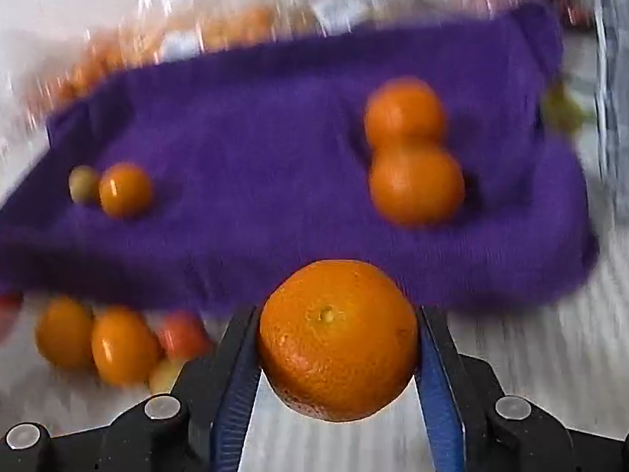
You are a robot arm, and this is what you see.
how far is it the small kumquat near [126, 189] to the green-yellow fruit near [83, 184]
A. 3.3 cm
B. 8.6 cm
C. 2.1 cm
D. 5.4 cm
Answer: D
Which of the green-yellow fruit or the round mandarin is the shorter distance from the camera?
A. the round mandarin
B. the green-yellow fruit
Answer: A
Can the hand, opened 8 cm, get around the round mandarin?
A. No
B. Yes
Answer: B
